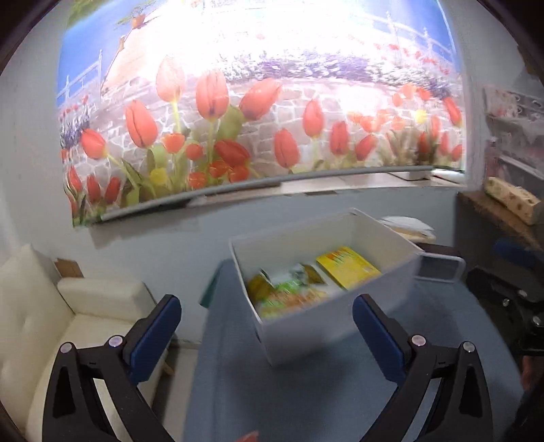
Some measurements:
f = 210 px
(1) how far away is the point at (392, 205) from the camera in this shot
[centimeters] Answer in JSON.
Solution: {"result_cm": 55.8}
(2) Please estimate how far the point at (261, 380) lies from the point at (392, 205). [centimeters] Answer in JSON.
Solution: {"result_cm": 58.4}
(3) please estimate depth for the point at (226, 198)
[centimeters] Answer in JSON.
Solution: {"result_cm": 58.3}
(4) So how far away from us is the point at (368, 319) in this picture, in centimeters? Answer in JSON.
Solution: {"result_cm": 8.9}
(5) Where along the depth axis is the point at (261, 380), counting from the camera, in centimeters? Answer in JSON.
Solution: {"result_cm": 24.8}
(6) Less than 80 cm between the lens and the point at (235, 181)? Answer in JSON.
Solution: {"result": true}
